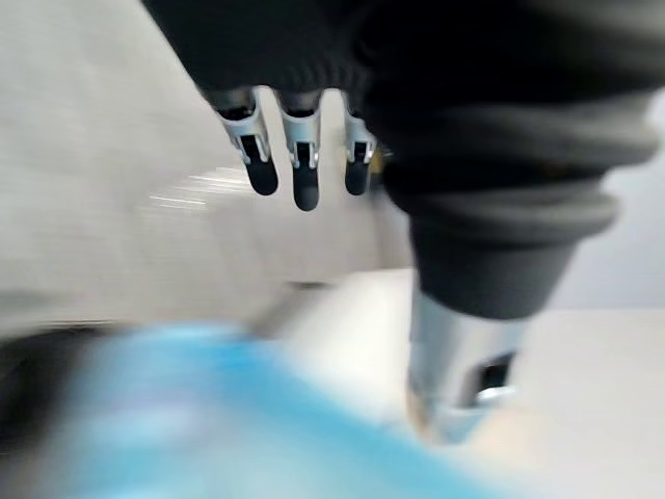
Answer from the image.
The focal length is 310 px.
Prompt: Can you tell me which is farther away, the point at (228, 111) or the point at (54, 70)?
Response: point at (54, 70)

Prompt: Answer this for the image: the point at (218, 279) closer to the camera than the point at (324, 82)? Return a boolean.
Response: False

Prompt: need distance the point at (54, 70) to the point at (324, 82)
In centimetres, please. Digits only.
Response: 69.8

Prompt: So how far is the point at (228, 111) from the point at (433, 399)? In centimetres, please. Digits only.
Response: 12.4

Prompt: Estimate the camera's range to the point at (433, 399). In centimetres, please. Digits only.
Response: 10.8

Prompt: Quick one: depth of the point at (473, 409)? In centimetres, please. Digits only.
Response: 11.0

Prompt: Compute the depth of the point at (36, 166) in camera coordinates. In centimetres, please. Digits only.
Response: 47.6

